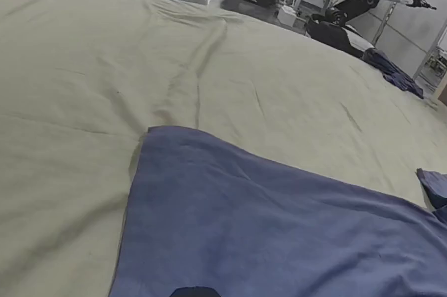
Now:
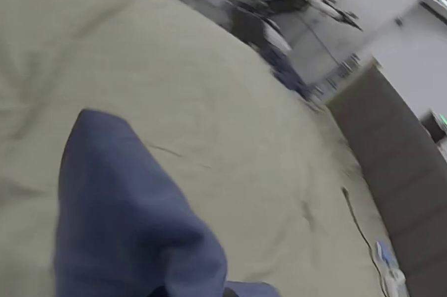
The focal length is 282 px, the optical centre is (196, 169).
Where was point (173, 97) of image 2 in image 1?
[322, 124]
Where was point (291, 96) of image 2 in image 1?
[409, 97]
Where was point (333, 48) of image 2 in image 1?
[416, 37]
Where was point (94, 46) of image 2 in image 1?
[217, 83]
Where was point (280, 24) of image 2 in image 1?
[357, 27]
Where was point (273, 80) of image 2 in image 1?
[388, 84]
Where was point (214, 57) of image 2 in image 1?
[331, 72]
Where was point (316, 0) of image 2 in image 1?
out of view
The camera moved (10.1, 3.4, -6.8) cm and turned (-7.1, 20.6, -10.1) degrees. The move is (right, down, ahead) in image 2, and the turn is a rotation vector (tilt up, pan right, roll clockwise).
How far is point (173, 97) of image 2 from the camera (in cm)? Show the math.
Same point in image 1: (322, 124)
Lens distortion: too large to triangulate
Depth: about 52.7 cm
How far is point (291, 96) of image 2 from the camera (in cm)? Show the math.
Same point in image 1: (409, 97)
Lens distortion: too large to triangulate
Depth: about 106.4 cm
